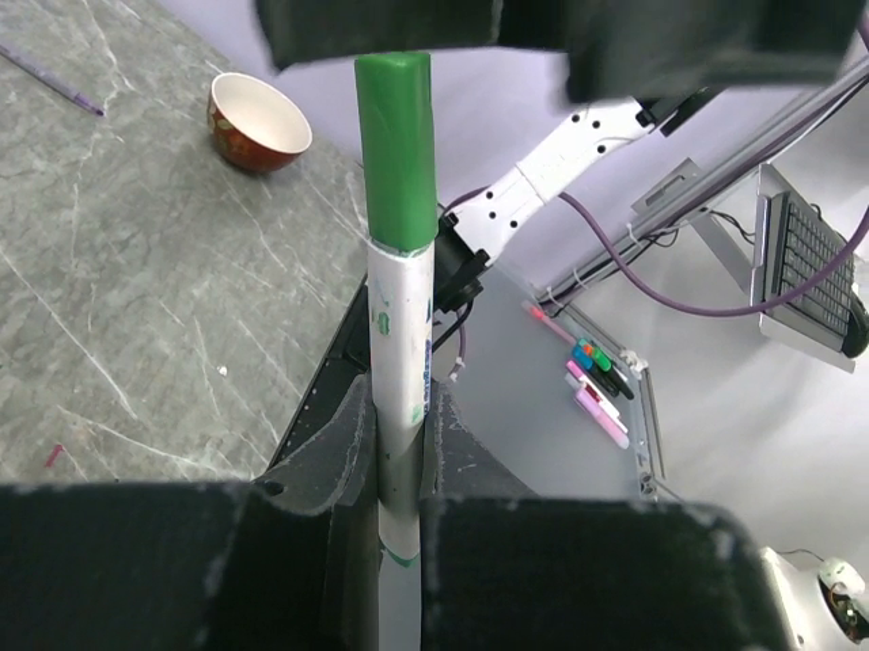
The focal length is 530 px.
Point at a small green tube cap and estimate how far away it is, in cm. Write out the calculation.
Position in the image: (394, 82)
Endpoints: (391, 53), (402, 251)
Span in the image = sqrt((402 - 391)^2 + (251 - 53)^2) = 198 px
Real span ≈ 3.0 cm
Depth = focal length * real span / span in the image = 530 * 3.0 / 198 = 8.0 cm
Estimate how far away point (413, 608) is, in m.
0.441
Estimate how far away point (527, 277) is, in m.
0.898
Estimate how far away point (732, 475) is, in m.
1.232
